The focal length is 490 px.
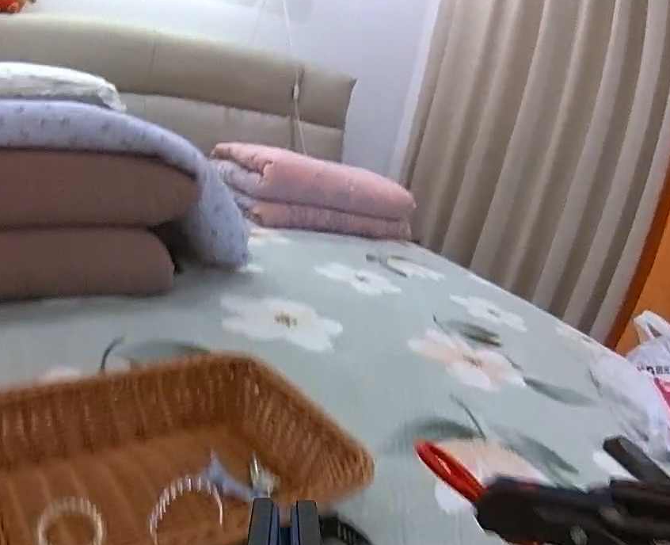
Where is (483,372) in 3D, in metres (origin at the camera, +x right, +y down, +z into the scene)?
(0.239, 0.151, 0.747)

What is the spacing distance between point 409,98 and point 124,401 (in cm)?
246.6

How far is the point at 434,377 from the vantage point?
679 millimetres

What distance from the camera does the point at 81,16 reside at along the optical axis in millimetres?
1491

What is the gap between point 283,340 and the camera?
667 millimetres

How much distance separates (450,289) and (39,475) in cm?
109.2

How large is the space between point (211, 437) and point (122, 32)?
1.622 metres

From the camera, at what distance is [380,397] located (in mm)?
578

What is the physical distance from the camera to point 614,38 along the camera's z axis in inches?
61.26

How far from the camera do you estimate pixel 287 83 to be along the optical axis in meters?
1.952

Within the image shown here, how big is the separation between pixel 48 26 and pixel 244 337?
4.697 feet

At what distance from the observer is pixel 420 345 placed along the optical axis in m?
0.783

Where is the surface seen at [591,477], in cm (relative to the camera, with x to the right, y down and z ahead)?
(33.2, 23.7, 51.8)

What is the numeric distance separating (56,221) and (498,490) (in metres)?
0.645

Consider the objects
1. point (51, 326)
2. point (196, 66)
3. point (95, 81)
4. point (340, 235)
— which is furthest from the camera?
point (196, 66)

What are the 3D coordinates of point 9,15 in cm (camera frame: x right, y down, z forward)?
(-104.7, -97.0, 124.3)

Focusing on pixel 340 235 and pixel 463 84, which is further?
pixel 463 84

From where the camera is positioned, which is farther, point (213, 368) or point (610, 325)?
point (610, 325)

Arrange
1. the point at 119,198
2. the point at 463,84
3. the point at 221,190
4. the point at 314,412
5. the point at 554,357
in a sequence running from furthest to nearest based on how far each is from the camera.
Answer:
the point at 463,84 → the point at 554,357 → the point at 221,190 → the point at 119,198 → the point at 314,412

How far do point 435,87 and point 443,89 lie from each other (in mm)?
83

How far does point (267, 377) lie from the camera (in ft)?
1.384

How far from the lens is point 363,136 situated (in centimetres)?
243.3
